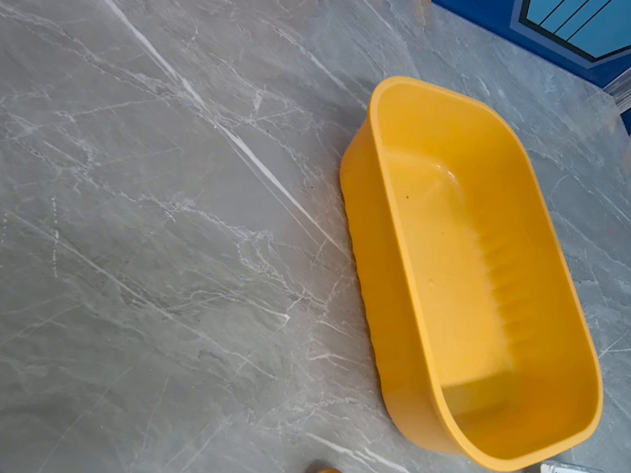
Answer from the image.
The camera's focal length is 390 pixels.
Query: If one sentence says the yellow bin at <478, 330> is not left of centre and another says the yellow bin at <478, 330> is not right of centre, which sentence is correct, the first or the second?
Result: the first
Query: Which vertical rule-of-thirds line is the yellow bin at <478, 330> nearer to: right or left?
Result: right
